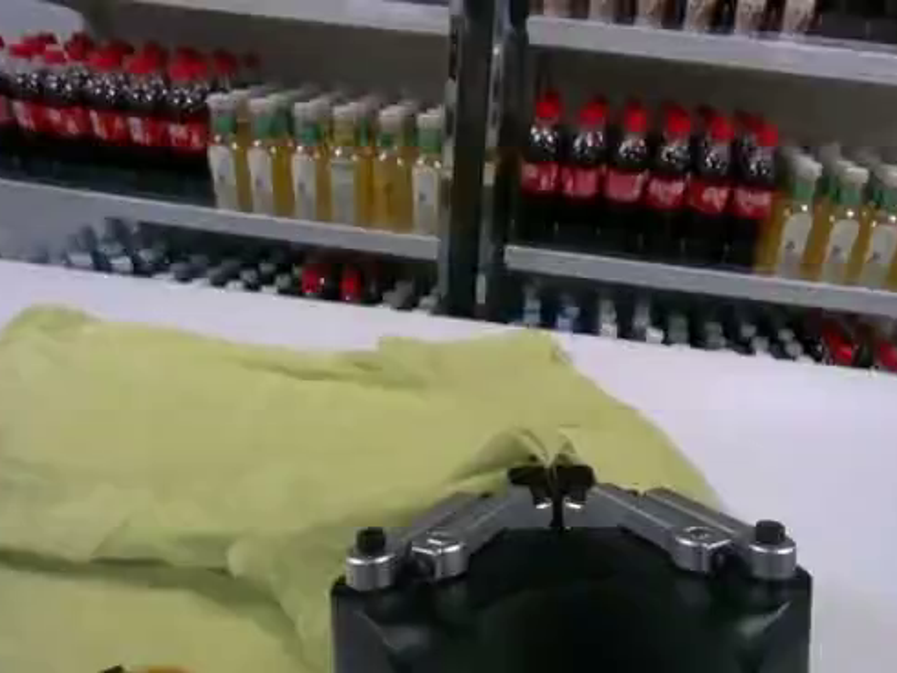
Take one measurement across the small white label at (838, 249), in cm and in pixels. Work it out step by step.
True size ≈ 10.7 cm
Edge pixels: (829, 282), (848, 219)
Size in the image = √((848 - 829)² + (282 - 219)²) = 66 px
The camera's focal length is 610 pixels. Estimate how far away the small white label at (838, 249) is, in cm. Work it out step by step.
Distance from the camera = focal length · true size / size in the image = 610 · 10.7 / 66 = 98.9 cm
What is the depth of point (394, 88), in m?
1.274
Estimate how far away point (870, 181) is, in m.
0.987
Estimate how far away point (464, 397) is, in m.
0.444
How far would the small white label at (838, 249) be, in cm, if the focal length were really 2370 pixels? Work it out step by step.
Distance from the camera = focal length · true size / size in the image = 2370 · 10.7 / 66 = 384.2 cm
